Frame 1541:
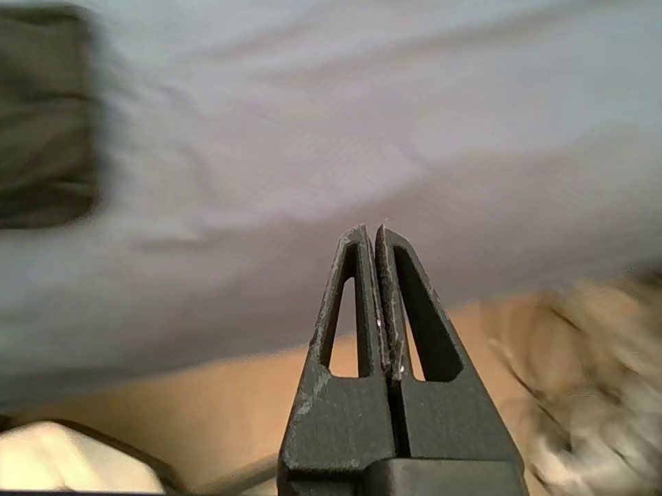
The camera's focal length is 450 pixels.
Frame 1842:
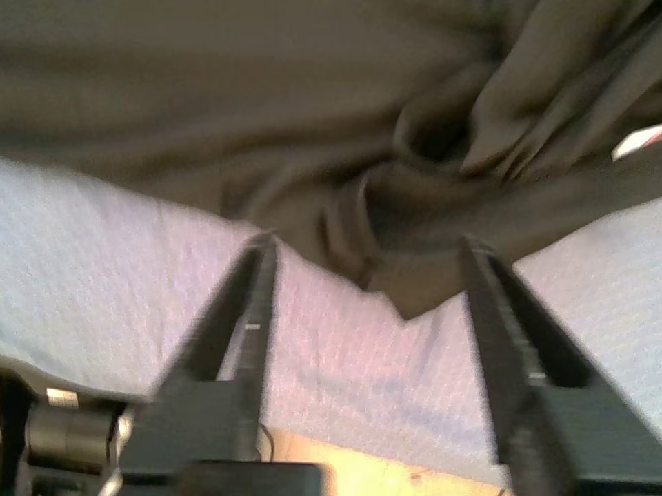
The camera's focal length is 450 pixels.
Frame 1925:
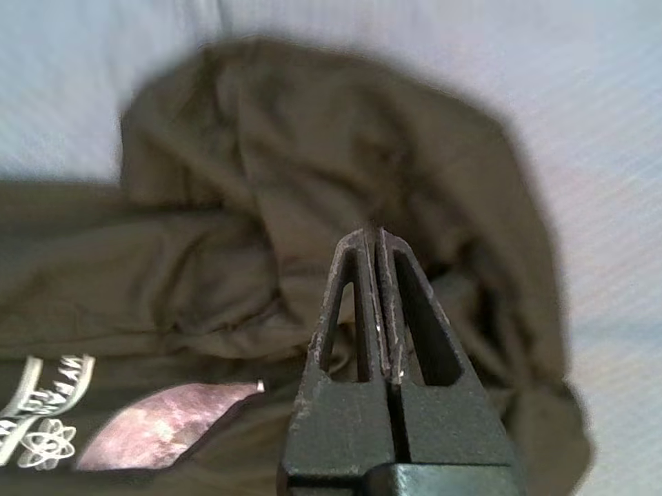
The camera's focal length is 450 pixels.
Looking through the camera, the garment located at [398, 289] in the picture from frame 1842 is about twenty-three centimetres away.
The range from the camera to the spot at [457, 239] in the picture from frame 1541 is forty-three centimetres.
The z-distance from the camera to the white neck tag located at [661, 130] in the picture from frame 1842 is twenty centimetres.
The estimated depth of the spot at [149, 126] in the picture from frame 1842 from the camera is twenty centimetres.
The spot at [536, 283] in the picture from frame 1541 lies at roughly forty-six centimetres from the camera.
